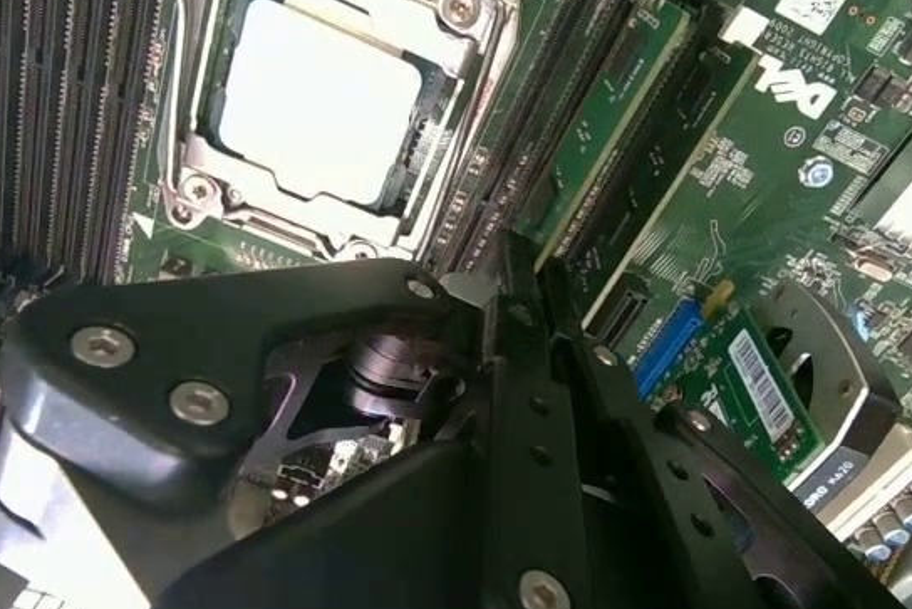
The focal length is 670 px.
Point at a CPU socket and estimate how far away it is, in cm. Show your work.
Position in the image: (354, 52)
Edges: (198, 50), (484, 112)
Size in pixels = √((484 - 198)² + (112 - 50)²) = 293 px
True size ≈ 7.0 cm
Distance from the camera = focal length × true size / size in pixels = 670 × 7.0 / 293 = 16.0 cm
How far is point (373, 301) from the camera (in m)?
0.11
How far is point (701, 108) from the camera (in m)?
0.14
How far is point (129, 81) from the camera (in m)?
0.16
